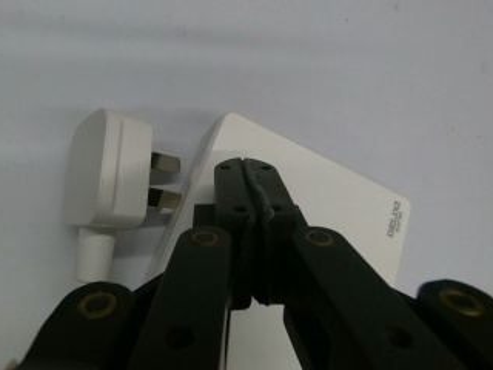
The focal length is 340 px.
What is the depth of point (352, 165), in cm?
15.7
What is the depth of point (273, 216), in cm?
7.7
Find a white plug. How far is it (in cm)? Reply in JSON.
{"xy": [108, 193], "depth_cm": 9.5}
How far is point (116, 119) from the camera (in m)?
0.098
